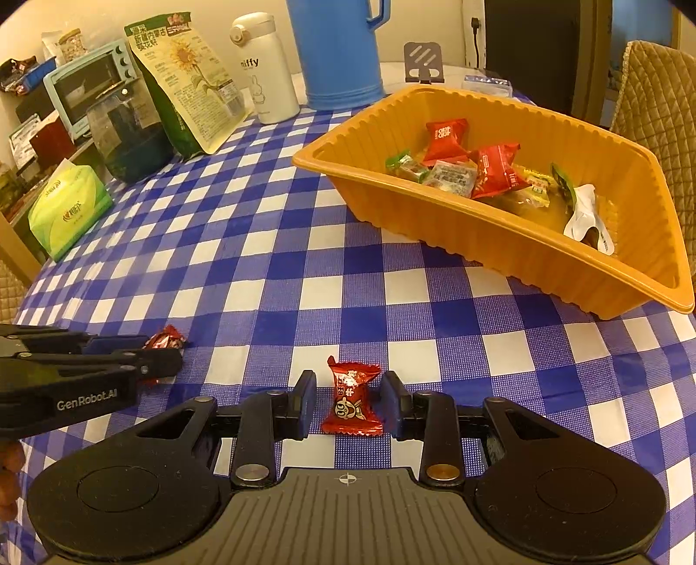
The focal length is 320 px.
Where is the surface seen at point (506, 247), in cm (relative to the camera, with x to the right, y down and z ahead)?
(9.6, -3.2, 17.6)

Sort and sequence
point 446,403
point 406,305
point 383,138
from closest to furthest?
1. point 446,403
2. point 406,305
3. point 383,138

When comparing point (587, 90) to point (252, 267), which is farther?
point (587, 90)

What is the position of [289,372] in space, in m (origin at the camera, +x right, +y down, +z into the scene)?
(-0.033, 0.041, 0.185)

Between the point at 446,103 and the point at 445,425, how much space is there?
1.094ft

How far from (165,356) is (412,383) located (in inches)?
5.75

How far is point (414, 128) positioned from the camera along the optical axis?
0.989 feet

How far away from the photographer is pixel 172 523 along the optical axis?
39 millimetres

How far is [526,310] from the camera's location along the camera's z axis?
0.605ft

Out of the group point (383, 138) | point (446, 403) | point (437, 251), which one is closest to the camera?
point (446, 403)

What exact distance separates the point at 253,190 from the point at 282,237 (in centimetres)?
9.7

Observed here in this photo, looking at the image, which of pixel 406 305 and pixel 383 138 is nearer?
pixel 406 305

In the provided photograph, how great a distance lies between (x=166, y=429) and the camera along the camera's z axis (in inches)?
2.84

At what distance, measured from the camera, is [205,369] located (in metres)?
0.193

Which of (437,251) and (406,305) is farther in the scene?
(437,251)

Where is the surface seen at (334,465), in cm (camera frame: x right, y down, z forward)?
(-0.6, 8.2, 14.8)

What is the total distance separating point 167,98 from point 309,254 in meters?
0.348

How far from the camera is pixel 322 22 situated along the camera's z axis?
1.099 feet

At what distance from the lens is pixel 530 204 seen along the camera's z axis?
22.7cm

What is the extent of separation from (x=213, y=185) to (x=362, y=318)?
266 mm

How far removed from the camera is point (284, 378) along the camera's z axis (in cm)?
18.2

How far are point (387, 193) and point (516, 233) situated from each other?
0.084m

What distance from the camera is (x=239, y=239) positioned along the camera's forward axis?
0.878 ft
